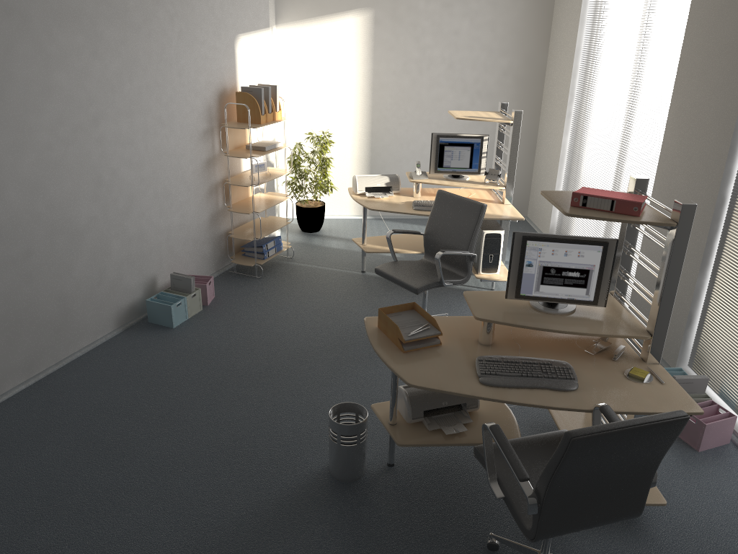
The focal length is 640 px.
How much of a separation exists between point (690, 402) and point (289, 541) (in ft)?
6.46

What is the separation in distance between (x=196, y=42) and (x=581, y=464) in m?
4.42

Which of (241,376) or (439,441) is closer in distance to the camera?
(439,441)

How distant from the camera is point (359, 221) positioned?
7.59m

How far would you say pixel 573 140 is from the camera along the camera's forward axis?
6.54 m

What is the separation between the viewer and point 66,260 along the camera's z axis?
14.2 ft

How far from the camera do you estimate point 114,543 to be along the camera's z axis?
3002 millimetres

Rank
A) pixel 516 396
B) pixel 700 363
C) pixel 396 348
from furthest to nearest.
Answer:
pixel 700 363, pixel 396 348, pixel 516 396

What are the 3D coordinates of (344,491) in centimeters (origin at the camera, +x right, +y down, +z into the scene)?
(-13, 113, 336)

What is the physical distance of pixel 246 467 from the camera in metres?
3.51

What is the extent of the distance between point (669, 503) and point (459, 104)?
16.6 ft

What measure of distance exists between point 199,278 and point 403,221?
2933 millimetres

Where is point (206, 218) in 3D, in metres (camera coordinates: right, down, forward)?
(-1.45, -0.52, 5.69)

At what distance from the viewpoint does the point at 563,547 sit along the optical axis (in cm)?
305

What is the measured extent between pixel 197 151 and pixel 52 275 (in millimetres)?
1696

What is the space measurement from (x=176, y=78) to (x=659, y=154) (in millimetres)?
3778

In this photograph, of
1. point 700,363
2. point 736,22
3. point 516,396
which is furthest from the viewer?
point 700,363

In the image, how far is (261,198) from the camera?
613 centimetres

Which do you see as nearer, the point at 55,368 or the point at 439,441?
the point at 439,441

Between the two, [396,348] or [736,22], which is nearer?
[396,348]

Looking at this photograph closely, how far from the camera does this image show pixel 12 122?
378cm

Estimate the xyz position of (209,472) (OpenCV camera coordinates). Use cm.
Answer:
(-87, 106, 347)

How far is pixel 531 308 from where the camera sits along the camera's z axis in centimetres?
341
